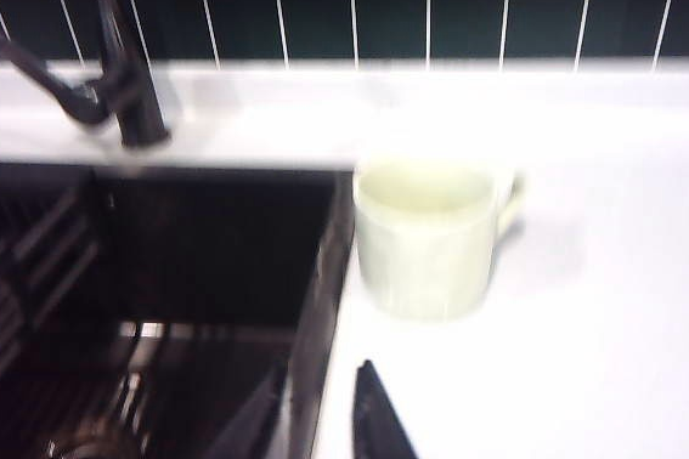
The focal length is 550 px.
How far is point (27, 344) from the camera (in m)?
0.449
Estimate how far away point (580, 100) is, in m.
0.589
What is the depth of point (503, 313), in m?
0.360
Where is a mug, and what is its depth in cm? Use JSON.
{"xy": [427, 238], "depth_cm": 31.5}
